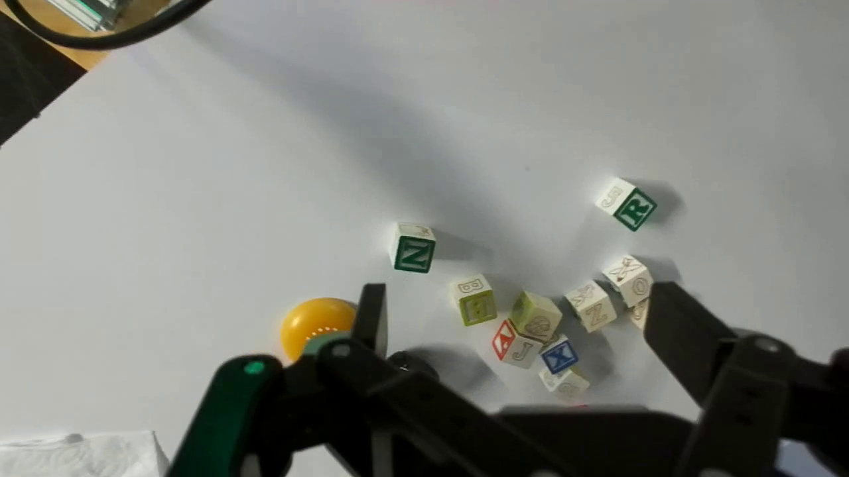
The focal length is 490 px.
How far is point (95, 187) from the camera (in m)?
0.347
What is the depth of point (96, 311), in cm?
38.1
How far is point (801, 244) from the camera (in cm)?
48.6
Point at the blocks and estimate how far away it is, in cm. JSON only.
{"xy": [538, 314], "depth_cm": 42.7}
